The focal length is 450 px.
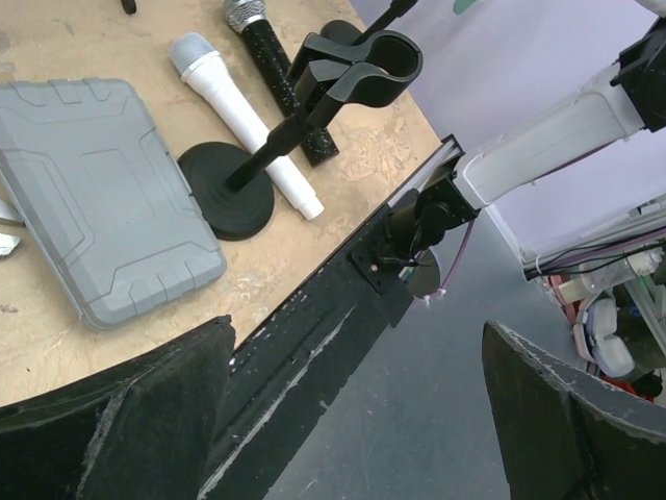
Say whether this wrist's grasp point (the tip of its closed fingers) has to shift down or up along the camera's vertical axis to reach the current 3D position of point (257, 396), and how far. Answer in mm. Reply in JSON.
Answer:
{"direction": "down", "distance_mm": 114}

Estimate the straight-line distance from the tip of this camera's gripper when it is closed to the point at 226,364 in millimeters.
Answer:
43

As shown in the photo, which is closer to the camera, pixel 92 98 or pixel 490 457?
pixel 92 98

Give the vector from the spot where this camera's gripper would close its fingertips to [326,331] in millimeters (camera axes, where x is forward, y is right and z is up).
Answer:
(358, -15, -66)

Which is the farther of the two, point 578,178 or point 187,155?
point 578,178

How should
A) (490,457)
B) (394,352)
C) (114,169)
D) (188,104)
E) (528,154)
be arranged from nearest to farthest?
(114,169) < (528,154) < (188,104) < (394,352) < (490,457)

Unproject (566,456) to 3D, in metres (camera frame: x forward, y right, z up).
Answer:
(0.078, 0.043, -0.039)

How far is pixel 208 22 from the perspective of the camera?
55.6cm

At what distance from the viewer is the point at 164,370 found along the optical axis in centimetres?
10.3

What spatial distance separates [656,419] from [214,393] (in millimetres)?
110

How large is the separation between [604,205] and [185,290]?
0.714m

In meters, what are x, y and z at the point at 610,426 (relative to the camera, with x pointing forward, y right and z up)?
(0.063, 0.042, -0.027)

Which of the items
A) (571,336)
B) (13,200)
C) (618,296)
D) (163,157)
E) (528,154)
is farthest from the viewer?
(618,296)

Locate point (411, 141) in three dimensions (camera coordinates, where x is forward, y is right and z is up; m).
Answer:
(0.748, 0.134, 0.184)

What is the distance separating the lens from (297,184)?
0.523m

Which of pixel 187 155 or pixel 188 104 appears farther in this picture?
pixel 188 104

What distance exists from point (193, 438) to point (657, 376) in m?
3.168

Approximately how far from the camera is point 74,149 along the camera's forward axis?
365mm

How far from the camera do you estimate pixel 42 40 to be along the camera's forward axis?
1.403ft

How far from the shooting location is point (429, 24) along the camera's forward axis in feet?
2.449

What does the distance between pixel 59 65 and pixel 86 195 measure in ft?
0.509

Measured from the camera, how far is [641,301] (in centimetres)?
118.4

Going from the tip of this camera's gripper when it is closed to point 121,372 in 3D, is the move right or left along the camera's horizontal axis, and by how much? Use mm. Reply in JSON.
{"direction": "left", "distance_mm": 53}

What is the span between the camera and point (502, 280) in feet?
2.527

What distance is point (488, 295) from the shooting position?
730 mm

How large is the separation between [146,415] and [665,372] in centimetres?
332.7

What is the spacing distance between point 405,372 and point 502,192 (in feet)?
0.824
